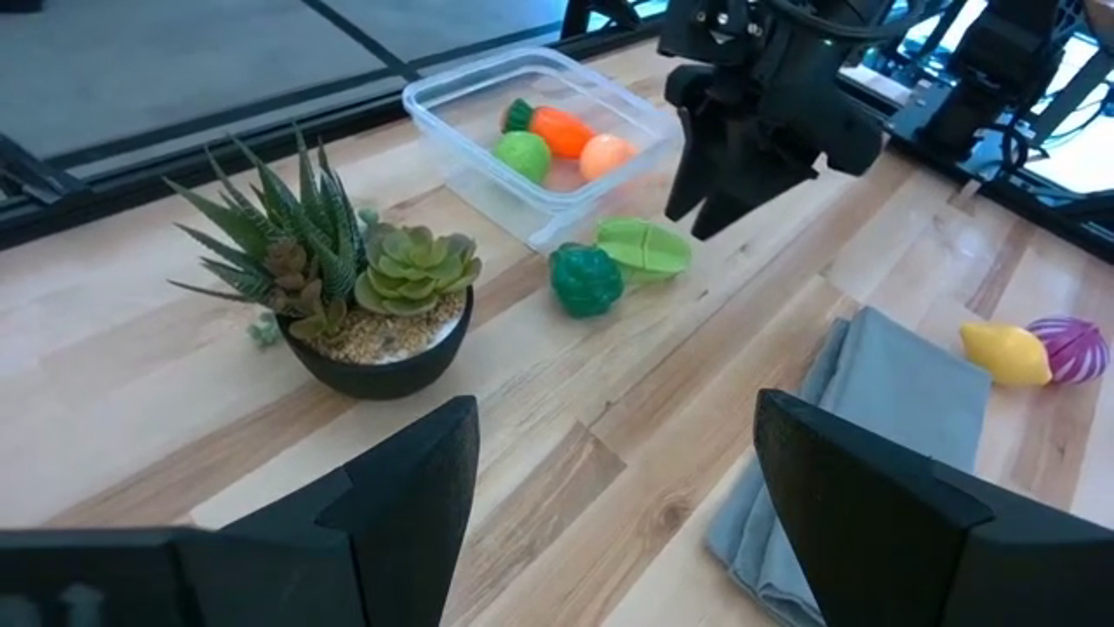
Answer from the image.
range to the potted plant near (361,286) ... 0.283 m.
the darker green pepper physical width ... 0.052 m.
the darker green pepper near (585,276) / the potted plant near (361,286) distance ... 0.147 m.
